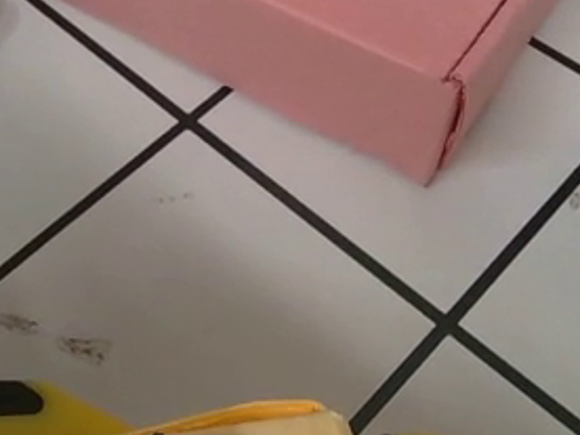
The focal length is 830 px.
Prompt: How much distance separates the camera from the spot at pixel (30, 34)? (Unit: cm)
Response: Maybe 27.6 cm.

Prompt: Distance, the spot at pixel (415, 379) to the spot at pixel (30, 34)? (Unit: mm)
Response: Approximately 170 mm.

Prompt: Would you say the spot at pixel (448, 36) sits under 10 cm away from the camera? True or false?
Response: false

